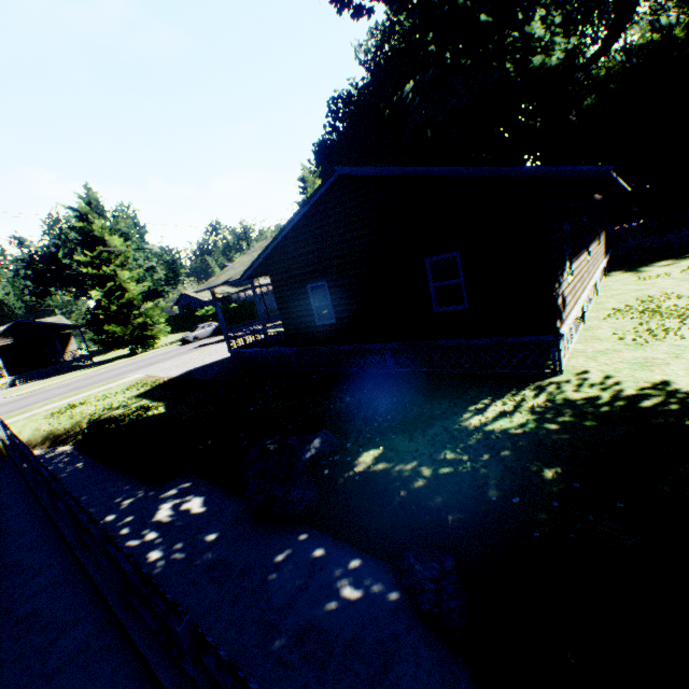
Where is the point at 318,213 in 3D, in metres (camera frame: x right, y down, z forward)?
(-0.91, -4.51, 11.88)

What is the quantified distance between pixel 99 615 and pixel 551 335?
10.9m

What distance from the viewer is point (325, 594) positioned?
5.38m

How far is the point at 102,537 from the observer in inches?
177

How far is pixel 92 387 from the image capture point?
2353 cm

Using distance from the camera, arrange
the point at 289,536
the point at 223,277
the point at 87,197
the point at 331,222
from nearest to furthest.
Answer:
the point at 289,536 < the point at 331,222 < the point at 223,277 < the point at 87,197

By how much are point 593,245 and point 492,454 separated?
14.2 meters

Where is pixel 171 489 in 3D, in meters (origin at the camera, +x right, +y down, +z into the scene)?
(-4.86, 4.07, 9.69)

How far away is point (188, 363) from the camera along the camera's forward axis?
962 inches

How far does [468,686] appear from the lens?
386cm

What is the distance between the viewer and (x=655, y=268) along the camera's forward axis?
18.9 metres

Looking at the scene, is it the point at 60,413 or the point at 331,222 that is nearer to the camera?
the point at 331,222

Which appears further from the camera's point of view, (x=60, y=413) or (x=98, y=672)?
(x=60, y=413)

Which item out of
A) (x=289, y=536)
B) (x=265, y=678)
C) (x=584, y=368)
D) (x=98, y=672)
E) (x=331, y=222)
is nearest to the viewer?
(x=265, y=678)

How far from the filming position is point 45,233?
49156 millimetres

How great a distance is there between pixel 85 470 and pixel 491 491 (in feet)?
45.2

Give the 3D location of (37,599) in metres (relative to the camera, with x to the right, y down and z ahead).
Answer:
(-6.01, 4.98, 6.74)

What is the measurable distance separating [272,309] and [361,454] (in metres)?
57.5

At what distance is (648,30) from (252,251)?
4905 centimetres

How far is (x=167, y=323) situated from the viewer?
68938 millimetres

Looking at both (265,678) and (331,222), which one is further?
(331,222)

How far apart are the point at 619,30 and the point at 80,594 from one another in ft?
53.7

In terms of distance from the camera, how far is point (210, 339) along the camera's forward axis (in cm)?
3666
